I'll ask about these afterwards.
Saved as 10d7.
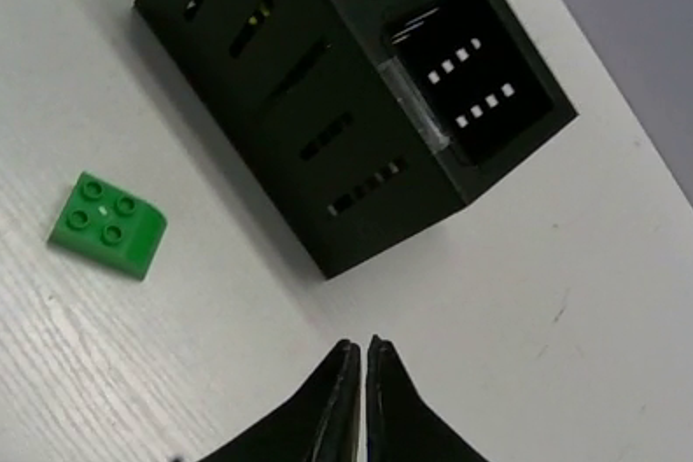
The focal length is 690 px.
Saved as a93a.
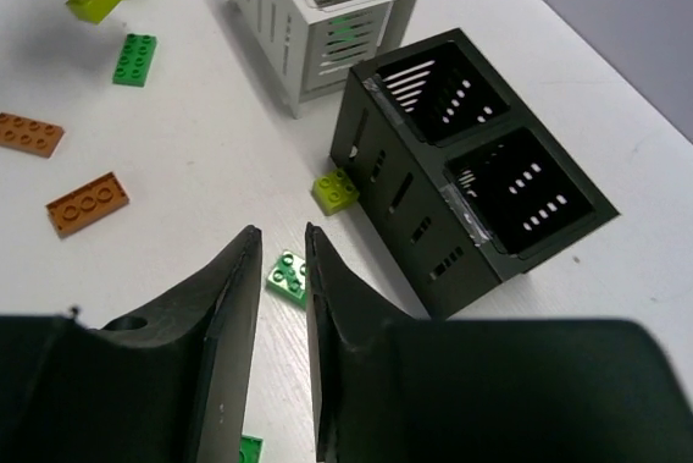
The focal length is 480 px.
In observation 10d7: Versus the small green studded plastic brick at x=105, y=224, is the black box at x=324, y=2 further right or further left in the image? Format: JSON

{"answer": "right"}

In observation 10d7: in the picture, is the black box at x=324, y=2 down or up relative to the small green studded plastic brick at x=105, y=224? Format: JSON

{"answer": "up"}

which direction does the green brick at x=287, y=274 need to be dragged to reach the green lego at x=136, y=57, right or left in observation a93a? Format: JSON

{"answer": "left"}

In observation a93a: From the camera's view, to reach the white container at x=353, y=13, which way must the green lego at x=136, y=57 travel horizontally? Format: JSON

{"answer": "right"}

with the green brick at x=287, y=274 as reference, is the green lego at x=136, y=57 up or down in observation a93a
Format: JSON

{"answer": "up"}

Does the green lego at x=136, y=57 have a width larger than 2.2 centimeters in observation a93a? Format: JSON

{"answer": true}

